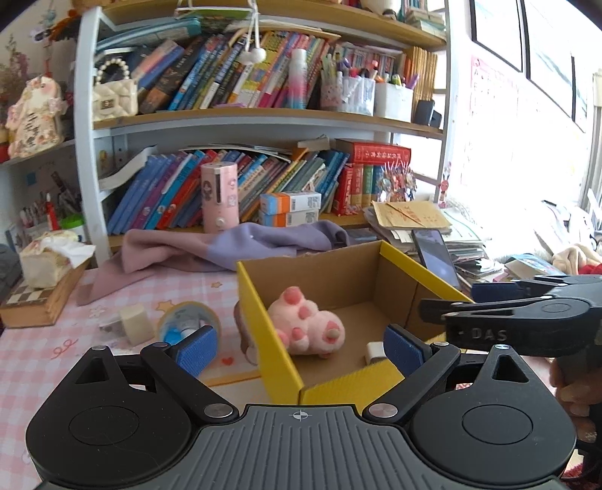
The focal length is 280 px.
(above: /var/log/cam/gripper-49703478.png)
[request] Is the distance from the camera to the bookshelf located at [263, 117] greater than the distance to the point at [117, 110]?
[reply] Yes
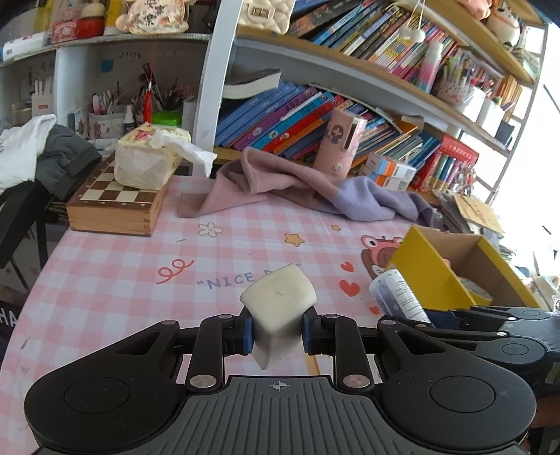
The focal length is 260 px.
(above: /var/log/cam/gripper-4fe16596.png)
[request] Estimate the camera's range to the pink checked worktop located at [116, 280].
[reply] ~28.4cm
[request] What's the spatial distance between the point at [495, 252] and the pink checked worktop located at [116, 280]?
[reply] ~64.2cm
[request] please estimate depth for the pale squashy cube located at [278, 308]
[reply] ~12.0cm
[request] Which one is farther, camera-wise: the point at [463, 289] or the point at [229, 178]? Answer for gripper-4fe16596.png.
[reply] The point at [229, 178]
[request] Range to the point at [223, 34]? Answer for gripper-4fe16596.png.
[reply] ~35.7cm
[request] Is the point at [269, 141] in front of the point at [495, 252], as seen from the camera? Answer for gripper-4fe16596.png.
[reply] No
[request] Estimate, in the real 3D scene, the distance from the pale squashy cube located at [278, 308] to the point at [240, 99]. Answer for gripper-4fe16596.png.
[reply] ~56.7cm
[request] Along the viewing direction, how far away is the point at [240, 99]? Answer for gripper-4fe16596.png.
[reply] ~54.4cm
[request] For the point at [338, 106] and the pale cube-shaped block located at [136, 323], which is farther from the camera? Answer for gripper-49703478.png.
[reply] The point at [338, 106]
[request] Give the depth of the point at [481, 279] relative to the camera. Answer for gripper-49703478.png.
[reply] ~51.7cm
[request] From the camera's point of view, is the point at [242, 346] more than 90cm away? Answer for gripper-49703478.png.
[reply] No
